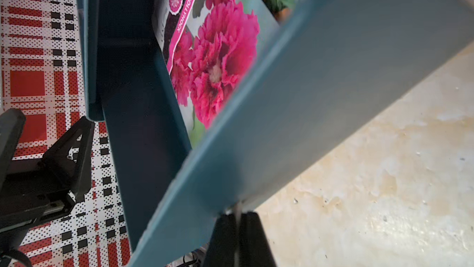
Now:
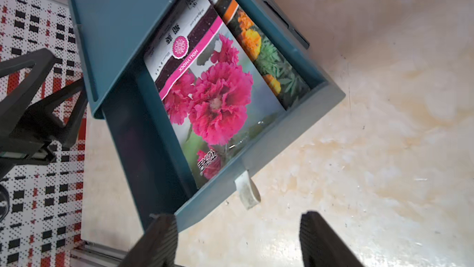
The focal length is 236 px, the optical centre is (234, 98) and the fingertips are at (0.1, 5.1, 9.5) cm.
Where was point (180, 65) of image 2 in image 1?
[177, 22]
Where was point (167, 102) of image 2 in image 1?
[173, 77]
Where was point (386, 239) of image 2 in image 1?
out of view
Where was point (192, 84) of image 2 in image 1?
[190, 48]
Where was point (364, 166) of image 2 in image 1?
out of view
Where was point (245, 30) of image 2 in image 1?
out of view
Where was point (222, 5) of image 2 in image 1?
out of view
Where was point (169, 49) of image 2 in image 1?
[166, 4]
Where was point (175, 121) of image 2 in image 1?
[181, 102]
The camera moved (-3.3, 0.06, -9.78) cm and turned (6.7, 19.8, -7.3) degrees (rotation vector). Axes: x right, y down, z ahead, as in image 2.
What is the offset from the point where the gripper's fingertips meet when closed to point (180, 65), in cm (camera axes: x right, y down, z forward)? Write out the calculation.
In image 1: (177, 22)
Lens distortion: small
With the camera's turn undone = (177, 22) rotated by (-6.7, -19.8, 7.3) degrees = (93, 30)
Shift in x = 93 - 180 = -87 px
Pixels from centre = 93 - 234 = -141 px
Depth = (focal length * move right - pixels from centre * move ahead) / shift = (236 * (-3.3) - (-141) * (-9.78)) / (-87) = (-778.8 - 1378.98) / (-87) = -2157.78 / (-87) = 24.8 cm
Right of the camera: about -5.7 cm
Down from the camera: about -3.2 cm
Offset = (right, down, depth) - fingertips = (-5.7, -3.2, 24.8) - (0.1, 5.1, 9.5) = (-5.8, -8.3, 15.3) cm
Between the fingers? no
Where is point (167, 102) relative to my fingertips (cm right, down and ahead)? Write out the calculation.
In image 1: (173, 77)
Lens distortion: small
With the camera's turn undone = (173, 77) rotated by (-6.7, -19.8, 7.3) degrees = (76, 89)
Shift in x = 76 - 167 = -91 px
Pixels from centre = 76 - 234 = -158 px
Depth = (focal length * move right - pixels from centre * move ahead) / shift = (236 * (-3.3) - (-158) * (-9.78)) / (-91) = (-778.8 - 1545.24) / (-91) = -2324.04 / (-91) = 25.5 cm
Right of the camera = (x - centre x) * depth / focal length = (167 - 234) * 25.5 / 236 = -7.2 cm
Down from the camera = (y - centre y) * depth / focal length = (102 - 98) * 25.5 / 236 = 0.4 cm
Offset = (right, down, depth) - fingertips = (-7.2, 0.4, 25.5) - (0.1, 5.1, 9.5) = (-7.3, -4.7, 16.0) cm
Between the fingers? no
